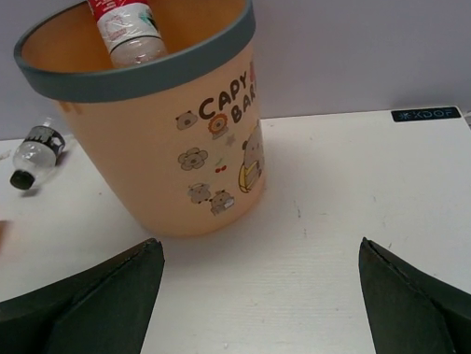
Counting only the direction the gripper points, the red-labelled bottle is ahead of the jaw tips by 33.2cm.
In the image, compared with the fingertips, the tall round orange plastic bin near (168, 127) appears higher.
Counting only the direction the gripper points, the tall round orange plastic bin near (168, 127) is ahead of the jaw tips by 19.8cm.
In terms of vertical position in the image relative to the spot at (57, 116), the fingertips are further down.
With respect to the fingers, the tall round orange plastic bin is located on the left.
